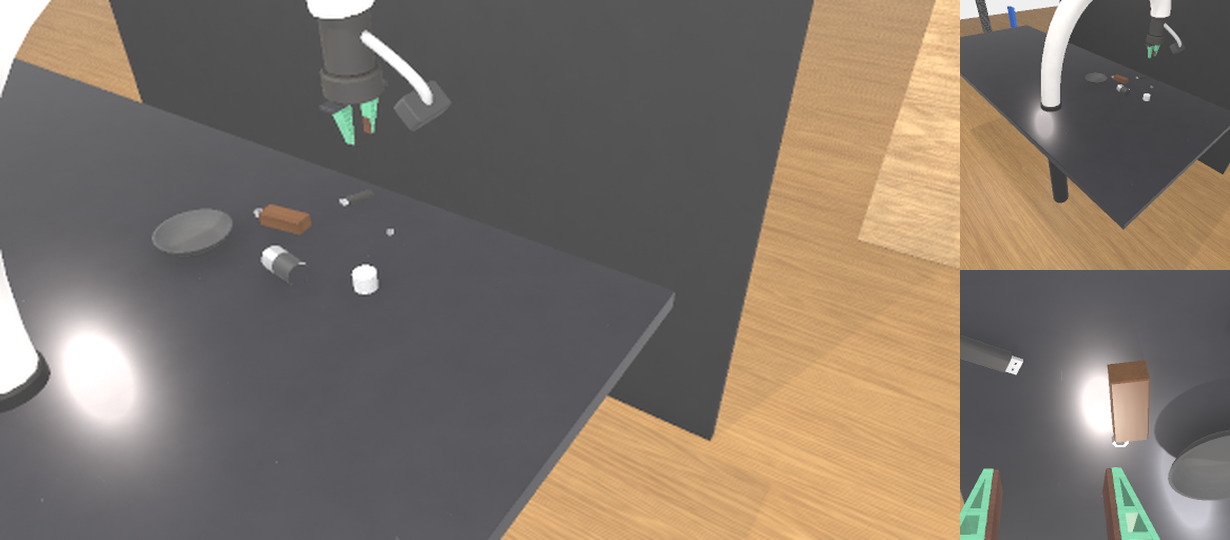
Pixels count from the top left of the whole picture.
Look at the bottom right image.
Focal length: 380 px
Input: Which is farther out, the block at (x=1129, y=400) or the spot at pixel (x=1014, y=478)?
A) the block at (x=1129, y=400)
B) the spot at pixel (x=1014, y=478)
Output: B
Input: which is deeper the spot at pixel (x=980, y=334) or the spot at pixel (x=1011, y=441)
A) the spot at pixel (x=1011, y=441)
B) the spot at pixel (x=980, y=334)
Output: A
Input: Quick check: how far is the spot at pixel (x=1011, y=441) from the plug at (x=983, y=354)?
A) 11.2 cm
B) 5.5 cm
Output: A
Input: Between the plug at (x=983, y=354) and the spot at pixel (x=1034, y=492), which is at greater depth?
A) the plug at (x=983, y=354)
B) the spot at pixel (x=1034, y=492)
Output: B
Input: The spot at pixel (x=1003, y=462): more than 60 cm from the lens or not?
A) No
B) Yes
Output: A
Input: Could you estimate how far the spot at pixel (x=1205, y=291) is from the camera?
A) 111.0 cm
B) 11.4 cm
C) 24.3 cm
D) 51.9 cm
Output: C
